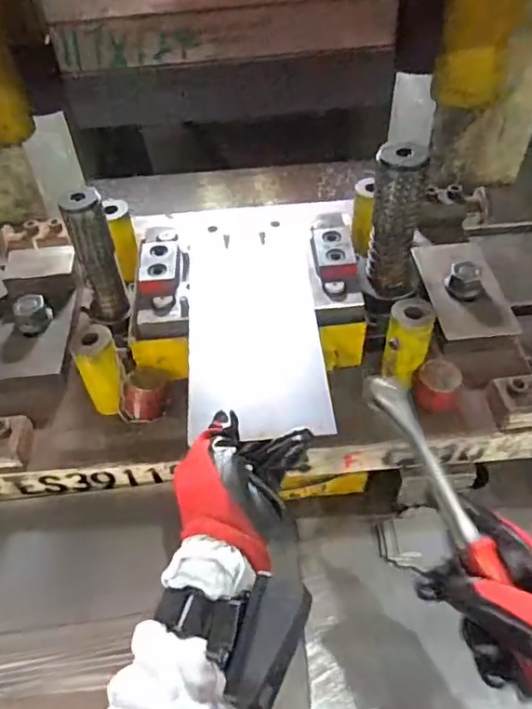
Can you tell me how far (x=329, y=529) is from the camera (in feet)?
2.124

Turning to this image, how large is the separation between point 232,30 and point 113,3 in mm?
73

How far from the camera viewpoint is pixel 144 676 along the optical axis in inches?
12.76

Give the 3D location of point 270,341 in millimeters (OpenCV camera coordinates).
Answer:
(4, -12, 539)

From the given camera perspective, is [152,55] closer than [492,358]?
Yes

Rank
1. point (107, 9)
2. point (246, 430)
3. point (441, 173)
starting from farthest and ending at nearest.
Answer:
point (441, 173)
point (246, 430)
point (107, 9)

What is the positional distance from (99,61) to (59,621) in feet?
1.563

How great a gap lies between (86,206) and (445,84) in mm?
327

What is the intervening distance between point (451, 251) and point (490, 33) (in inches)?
15.05

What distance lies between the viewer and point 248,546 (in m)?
0.380

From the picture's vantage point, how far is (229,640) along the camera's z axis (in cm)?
32.7

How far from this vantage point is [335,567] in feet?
2.003

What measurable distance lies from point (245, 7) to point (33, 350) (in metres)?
0.422

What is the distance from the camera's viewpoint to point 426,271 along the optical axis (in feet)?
2.229

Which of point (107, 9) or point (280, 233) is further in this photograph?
point (280, 233)

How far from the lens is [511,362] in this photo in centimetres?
62.6

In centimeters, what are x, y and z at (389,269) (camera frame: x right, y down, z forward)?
(12.9, -8.9, 61.3)

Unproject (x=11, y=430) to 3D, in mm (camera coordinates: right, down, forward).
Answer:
(-240, 72, 545)

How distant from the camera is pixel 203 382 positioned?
51.3 centimetres

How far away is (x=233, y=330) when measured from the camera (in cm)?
55.1

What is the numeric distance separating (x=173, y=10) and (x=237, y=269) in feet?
0.926

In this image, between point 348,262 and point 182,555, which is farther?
point 348,262

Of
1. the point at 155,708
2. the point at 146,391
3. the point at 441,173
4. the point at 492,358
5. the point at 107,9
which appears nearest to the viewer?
the point at 155,708
